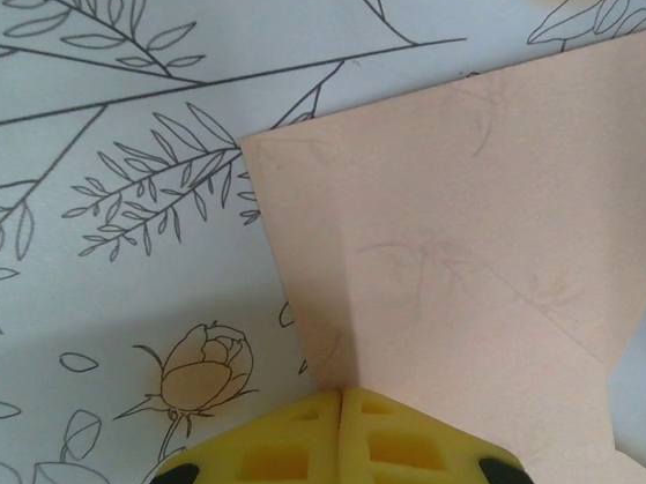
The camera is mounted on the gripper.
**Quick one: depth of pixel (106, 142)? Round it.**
0.07 m

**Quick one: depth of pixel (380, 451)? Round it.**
0.07 m

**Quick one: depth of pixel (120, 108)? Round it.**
0.07 m

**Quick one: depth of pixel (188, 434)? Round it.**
0.09 m

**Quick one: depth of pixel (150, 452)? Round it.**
0.09 m

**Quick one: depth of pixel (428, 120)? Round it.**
0.08 m

